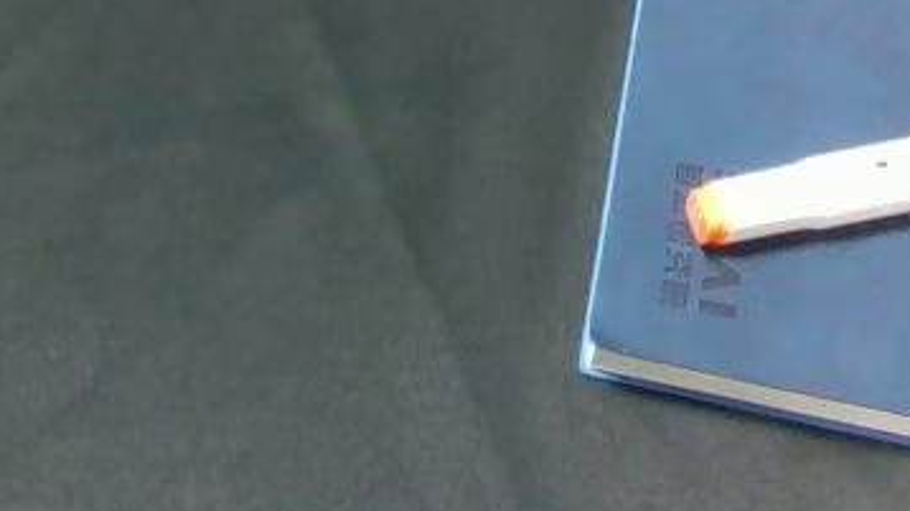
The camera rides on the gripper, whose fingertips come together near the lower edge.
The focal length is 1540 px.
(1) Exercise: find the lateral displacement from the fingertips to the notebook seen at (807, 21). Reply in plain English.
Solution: Relative to the jaws, the side-to-side position of the notebook is 123 mm to the right.
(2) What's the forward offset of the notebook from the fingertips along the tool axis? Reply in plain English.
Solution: Along the tool axis, the notebook sits beyond the tool tip by 282 mm.
